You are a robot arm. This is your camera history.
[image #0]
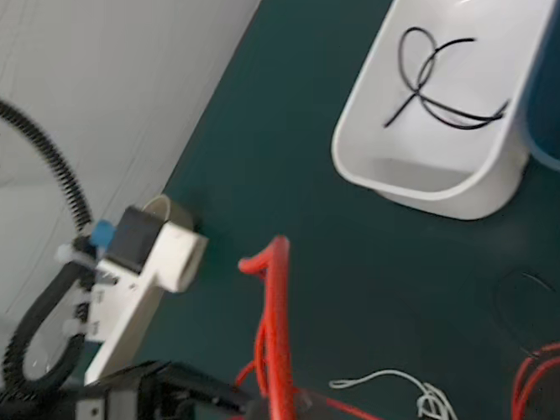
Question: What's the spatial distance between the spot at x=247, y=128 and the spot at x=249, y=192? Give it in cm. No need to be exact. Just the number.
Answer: 10

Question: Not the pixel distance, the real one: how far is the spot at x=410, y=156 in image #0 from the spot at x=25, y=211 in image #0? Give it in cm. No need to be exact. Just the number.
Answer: 49

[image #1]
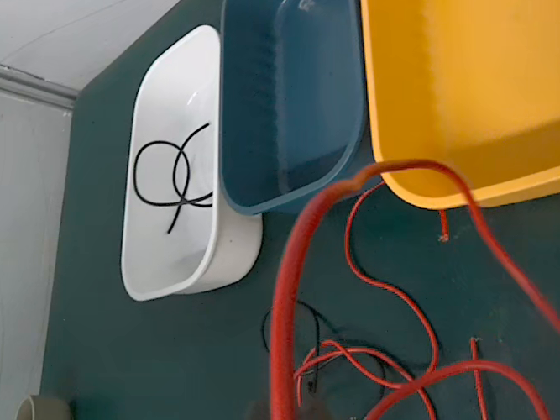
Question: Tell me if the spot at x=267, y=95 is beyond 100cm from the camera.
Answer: no

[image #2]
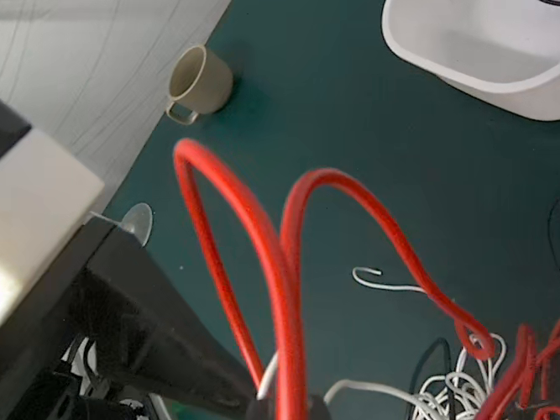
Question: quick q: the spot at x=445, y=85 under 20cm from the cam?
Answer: no

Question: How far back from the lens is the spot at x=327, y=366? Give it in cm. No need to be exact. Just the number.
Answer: 42

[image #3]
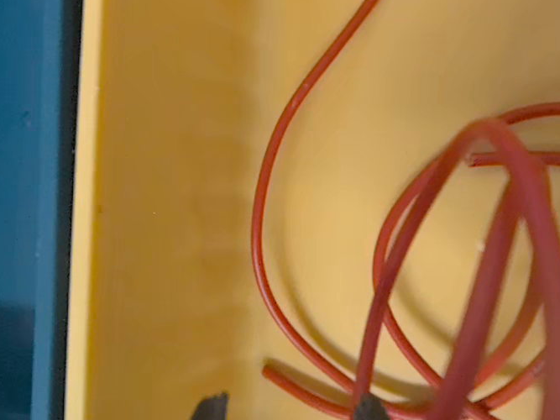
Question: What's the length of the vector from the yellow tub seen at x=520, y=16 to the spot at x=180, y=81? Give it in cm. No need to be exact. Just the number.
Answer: 9

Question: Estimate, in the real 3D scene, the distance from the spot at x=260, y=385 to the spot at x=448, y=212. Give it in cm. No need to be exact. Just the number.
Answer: 7

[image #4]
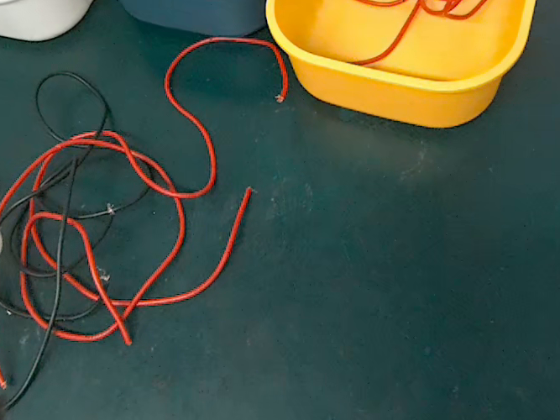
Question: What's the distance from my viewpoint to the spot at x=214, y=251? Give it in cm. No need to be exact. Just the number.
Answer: 37

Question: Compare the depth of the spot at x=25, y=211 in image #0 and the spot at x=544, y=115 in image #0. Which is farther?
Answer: spot at x=25, y=211 in image #0

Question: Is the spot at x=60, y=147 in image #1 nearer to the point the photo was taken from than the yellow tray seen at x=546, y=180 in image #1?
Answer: no

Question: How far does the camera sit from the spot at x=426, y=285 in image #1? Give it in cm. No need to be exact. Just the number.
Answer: 40

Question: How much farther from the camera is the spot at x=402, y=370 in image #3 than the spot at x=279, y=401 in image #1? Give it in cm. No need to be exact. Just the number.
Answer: 7

